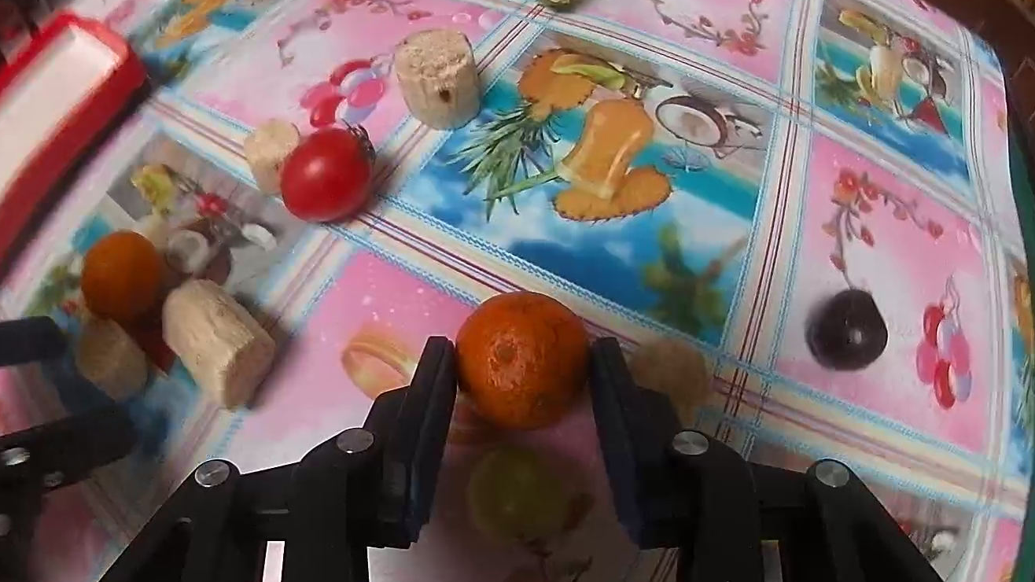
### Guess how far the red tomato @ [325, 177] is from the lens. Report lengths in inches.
5.8

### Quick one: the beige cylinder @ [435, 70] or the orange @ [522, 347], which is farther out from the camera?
beige cylinder

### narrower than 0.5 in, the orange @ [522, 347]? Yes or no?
no

